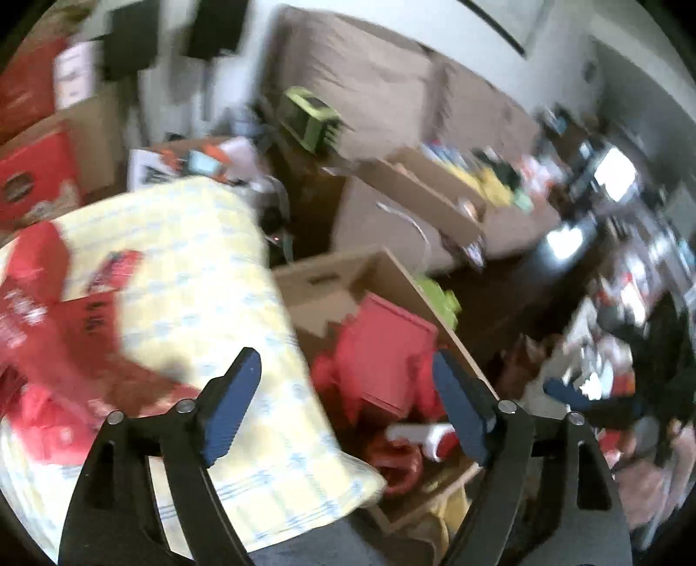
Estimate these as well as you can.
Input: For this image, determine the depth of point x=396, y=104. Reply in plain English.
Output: The camera sees point x=396, y=104 at a depth of 79.9cm.
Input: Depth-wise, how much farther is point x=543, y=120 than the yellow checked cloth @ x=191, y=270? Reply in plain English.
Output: Relative to the camera, point x=543, y=120 is deeper than the yellow checked cloth @ x=191, y=270 by 144.7cm.
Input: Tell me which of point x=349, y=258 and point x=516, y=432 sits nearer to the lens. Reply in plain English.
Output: Of the two, point x=349, y=258 and point x=516, y=432, the one nearest the camera is point x=516, y=432.
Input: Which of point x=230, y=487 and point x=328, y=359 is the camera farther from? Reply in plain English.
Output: Comparing point x=230, y=487 with point x=328, y=359, the object at greater depth is point x=328, y=359.
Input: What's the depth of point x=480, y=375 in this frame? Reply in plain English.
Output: The camera is separated from point x=480, y=375 by 34.5cm.
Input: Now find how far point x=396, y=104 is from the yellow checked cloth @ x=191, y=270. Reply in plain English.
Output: The distance of the yellow checked cloth @ x=191, y=270 from point x=396, y=104 is about 90.1cm.
